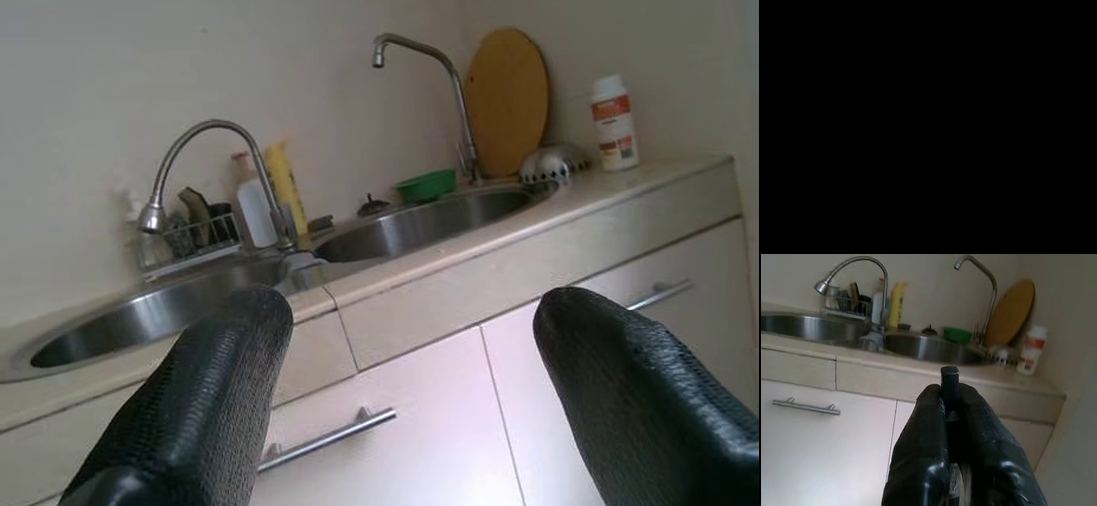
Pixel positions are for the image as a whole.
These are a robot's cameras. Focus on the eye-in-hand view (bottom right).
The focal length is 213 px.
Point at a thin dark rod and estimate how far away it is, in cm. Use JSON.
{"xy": [949, 380], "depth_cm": 8.1}
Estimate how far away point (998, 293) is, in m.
0.930
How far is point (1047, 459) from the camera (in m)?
0.531
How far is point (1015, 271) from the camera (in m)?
0.903
